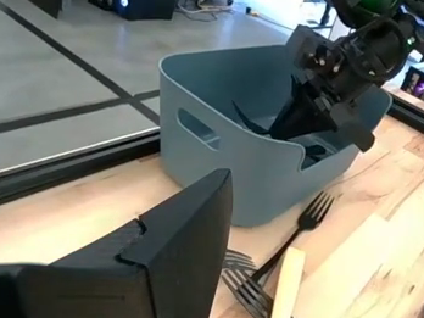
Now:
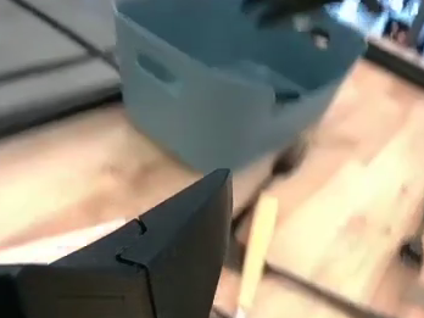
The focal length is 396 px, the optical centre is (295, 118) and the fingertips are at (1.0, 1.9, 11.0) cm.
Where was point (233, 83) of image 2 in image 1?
[268, 142]
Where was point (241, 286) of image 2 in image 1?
out of view
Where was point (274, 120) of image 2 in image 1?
[303, 176]
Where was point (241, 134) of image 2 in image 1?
[271, 189]
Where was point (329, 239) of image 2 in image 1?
[353, 296]
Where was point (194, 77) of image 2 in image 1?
[230, 134]
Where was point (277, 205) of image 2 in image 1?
[303, 258]
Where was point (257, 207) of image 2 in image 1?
[284, 258]
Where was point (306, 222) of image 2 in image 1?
[330, 277]
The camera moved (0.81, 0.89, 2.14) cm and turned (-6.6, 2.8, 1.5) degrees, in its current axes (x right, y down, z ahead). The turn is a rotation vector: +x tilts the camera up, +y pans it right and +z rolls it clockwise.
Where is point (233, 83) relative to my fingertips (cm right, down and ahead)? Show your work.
Same point in image 1: (268, 142)
Lens distortion: small, but the parallax is too slight for a reliable depth
Depth ≈ 29.9 cm
Right of the camera = (x - centre x) · depth / focal length = (233 - 295) · 29.9 / 396 = -4.7 cm
Down from the camera = (y - centre y) · depth / focal length = (83 - 118) · 29.9 / 396 = -2.6 cm
Offset = (right, down, depth) - fingertips = (-4.7, -2.6, 29.9) - (1.0, 1.9, 11.0) = (-5.7, -4.5, 18.9) cm
If I closed now, would that point be between the fingertips? no
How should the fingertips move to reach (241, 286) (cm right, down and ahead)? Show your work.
Same point in image 1: out of view, so can't triangulate
Depth ≈ 28.8 cm
Right of the camera = (x - centre x) · depth / focal length = (241 - 295) · 28.8 / 396 = -3.9 cm
Down from the camera = (y - centre y) · depth / focal length = (286 - 118) · 28.8 / 396 = 12.2 cm
Offset = (right, down, depth) - fingertips = (-3.9, 12.2, 28.8) - (1.0, 1.9, 11.0) = (-4.9, 10.3, 17.8) cm
If I closed now, would that point be between the fingertips? no
